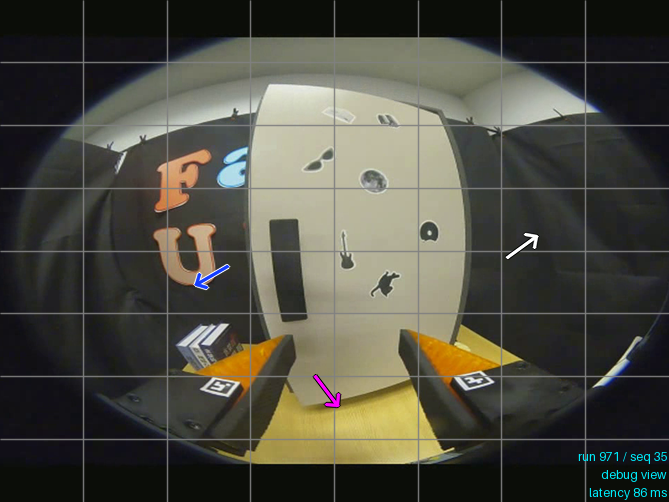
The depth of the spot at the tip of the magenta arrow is 46.8 cm.
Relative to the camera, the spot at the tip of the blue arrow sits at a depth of 82.1 cm.
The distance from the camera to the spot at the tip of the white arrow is 81.5 cm.
